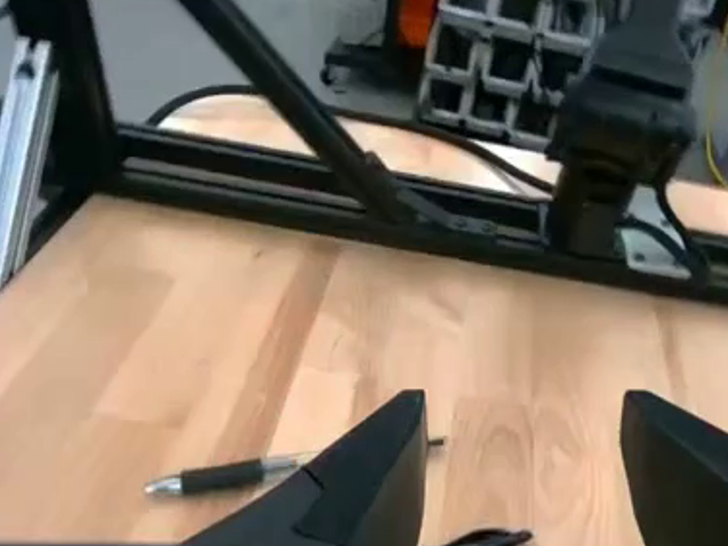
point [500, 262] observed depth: 45.3 centimetres
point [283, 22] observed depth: 290.7 centimetres
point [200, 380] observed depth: 36.2 centimetres
